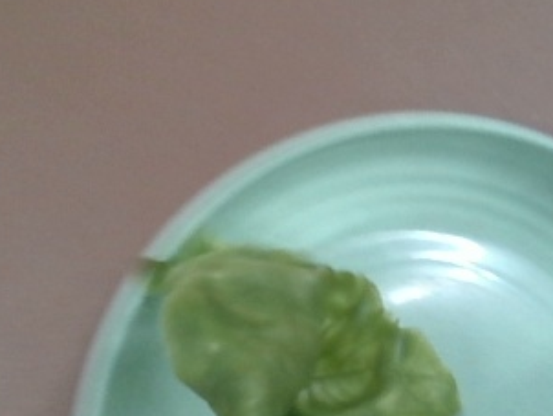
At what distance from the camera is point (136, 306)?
194mm

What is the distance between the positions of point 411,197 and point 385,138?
0.068 ft

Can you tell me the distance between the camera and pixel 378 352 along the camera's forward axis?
0.519ft

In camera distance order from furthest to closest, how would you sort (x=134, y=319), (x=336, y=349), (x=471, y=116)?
1. (x=471, y=116)
2. (x=134, y=319)
3. (x=336, y=349)

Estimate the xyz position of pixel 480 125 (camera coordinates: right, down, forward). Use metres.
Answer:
(0.061, -0.024, 0.209)

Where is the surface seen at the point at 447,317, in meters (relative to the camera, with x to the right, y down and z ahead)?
(0.053, 0.034, 0.215)

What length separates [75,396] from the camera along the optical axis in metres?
0.21

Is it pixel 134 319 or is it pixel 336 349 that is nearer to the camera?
pixel 336 349

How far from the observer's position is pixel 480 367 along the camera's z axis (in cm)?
21.2

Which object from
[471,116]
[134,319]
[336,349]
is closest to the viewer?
[336,349]

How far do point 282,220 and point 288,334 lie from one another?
0.07m

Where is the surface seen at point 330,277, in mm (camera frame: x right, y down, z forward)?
(12, 15, 156)

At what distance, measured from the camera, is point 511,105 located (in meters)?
0.23

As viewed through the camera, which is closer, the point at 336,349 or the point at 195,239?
the point at 336,349

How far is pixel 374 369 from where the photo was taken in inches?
6.20

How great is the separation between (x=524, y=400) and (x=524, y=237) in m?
0.05

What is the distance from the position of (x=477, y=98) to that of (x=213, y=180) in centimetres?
9.0

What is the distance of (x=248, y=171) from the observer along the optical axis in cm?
20.4

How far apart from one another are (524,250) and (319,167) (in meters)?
0.07

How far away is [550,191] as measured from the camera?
21.3cm

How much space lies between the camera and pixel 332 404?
155 mm
